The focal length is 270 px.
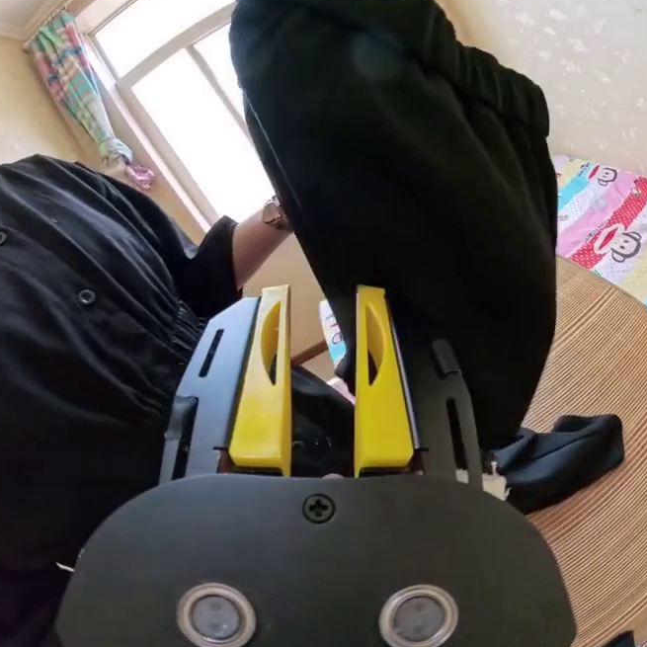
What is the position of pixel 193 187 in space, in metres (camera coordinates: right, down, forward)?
(-0.872, -0.886, 1.558)

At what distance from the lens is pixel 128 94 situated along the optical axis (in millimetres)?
1124

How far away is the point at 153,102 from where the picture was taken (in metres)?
1.210

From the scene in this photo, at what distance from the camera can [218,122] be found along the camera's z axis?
1.383 metres

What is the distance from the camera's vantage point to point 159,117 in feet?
4.182

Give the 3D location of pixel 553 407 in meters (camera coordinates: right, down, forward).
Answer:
(0.548, 0.216, 0.512)

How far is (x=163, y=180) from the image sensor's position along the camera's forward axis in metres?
1.384

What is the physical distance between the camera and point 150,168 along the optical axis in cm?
132.9

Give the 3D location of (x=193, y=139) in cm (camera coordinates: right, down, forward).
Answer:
(-85.5, -117.0, 141.0)

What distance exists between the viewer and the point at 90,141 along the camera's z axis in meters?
1.045

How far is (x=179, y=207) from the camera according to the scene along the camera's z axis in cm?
150.1

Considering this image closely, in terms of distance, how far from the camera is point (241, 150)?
59.12 inches
